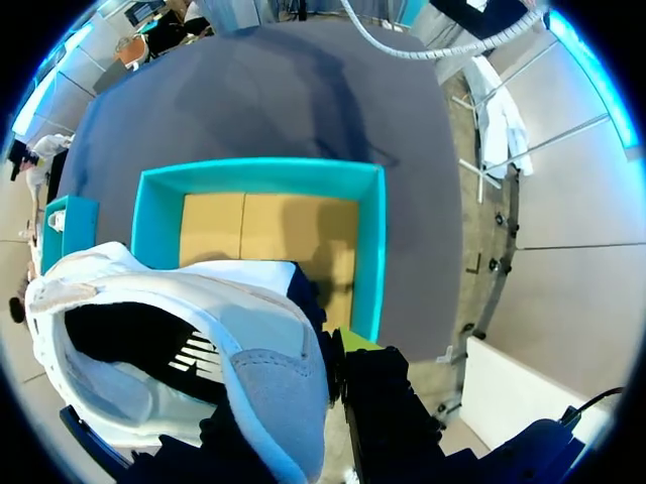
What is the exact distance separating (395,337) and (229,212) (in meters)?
0.403

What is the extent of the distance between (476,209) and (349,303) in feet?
4.382

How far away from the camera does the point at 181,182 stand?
29.8cm

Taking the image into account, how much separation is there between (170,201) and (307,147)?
0.289 metres

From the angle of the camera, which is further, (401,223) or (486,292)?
(486,292)

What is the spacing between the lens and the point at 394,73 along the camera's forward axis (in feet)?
1.300

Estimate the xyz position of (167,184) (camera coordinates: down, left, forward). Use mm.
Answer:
(-113, 277, 298)

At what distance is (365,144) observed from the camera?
0.389 meters

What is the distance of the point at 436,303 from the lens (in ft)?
1.255

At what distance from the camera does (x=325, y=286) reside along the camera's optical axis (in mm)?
376

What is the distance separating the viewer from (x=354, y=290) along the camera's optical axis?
36.9cm

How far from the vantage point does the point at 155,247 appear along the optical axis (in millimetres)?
296

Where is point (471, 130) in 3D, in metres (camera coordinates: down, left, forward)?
(-0.915, -1.182, 1.177)

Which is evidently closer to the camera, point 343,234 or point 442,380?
point 343,234

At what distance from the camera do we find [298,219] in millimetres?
379

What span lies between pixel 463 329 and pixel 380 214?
55.05 inches

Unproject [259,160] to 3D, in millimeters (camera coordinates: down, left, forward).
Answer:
(-107, 76, 242)

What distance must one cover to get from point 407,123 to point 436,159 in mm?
104

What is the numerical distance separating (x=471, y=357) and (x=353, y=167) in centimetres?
142.8

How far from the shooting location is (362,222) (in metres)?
0.342
